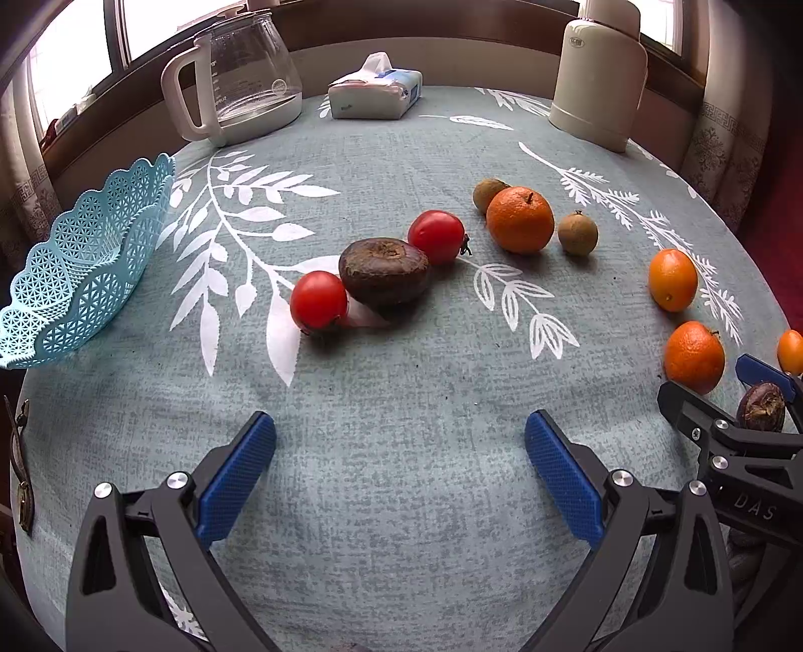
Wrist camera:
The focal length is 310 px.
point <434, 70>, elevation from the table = 1.8 in
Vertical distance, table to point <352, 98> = 1.4 in
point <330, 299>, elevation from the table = 0.7 in
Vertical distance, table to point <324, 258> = 0.0 in
